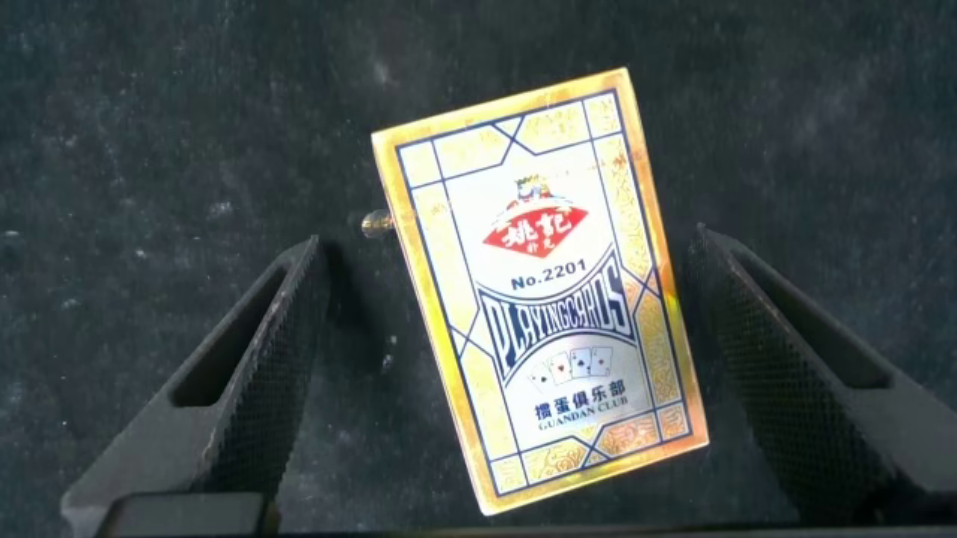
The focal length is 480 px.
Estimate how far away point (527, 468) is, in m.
0.120
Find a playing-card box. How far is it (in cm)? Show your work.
Pixel: (516, 174)
Endpoints: (497, 100), (603, 477)
Size in the image = √((603 − 497)² + (477 − 100)²) = 392 px
Physical size ≈ 9.7 cm
Depth = focal length × physical size ÷ size in the image = 480 × 9.7 ÷ 392 = 11.9 cm
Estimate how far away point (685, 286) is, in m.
0.133
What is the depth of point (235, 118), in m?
0.116
